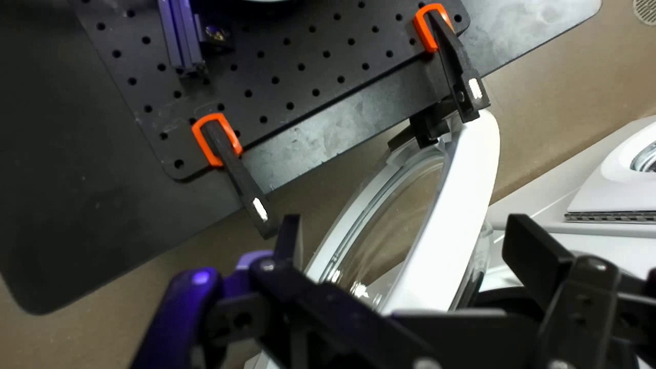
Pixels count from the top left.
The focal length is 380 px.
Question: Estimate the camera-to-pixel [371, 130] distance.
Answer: 33.0 cm

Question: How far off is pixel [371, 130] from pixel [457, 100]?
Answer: 8.0 cm

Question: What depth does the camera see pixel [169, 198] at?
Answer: 29.9 cm

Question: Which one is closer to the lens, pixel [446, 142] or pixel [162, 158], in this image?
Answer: pixel [162, 158]

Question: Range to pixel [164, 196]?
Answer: 29.9 cm

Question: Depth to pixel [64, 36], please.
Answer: 29.9 cm

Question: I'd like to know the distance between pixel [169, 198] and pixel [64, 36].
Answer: 15.4 cm

